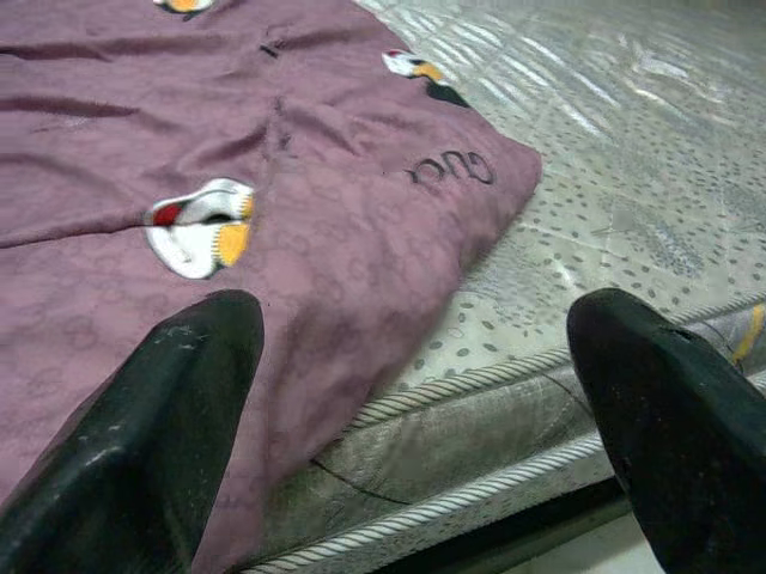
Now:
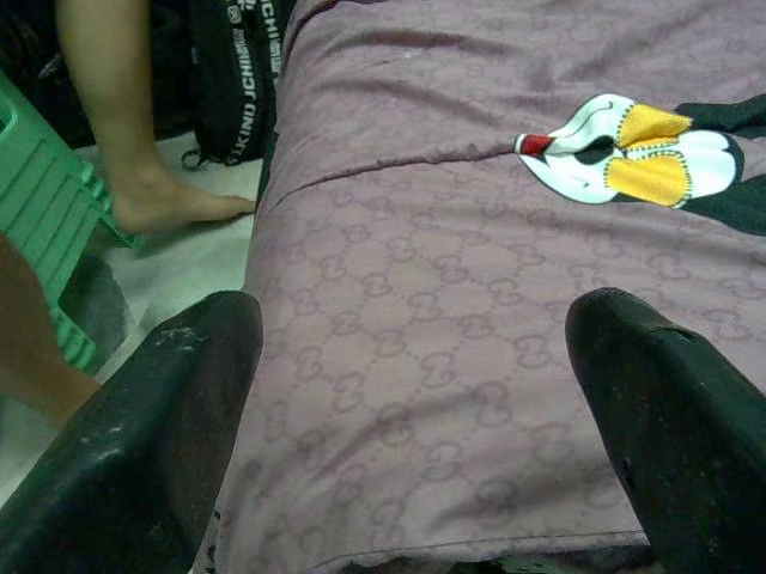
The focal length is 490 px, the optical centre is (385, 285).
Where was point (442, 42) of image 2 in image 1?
[109, 113]
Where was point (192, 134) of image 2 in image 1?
out of view
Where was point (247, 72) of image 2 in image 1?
out of view
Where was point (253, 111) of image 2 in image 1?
out of view
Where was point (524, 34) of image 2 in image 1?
[194, 109]
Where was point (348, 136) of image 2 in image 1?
out of view
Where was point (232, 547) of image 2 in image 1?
out of view
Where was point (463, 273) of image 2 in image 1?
[79, 359]
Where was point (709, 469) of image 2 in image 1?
on the gripper
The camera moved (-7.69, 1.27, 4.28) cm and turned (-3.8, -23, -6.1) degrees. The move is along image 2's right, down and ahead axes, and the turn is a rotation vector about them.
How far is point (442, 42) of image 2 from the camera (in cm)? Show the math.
Match in image 1: (109, 113)
Lens distortion: small
Corrected for the turn = (109, 113) rotated by (3.8, 23, 6.1) degrees = (345, 82)
Disparity in x = 345 - 442 = -97 px
Pixels from centre = 345 - 385 = -40 px
Depth = (focal length × move right - pixels from centre × move ahead) / disparity = (490 × (-7.69) - (-40) × 4.28) / (-97) = (-3768.1 - (-171.2)) / (-97) = -3596.9 / (-97) = 37.1 cm
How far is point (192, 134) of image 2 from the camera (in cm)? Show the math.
Match in image 1: out of view, so can't triangulate
Estimated depth ≈ 112.4 cm
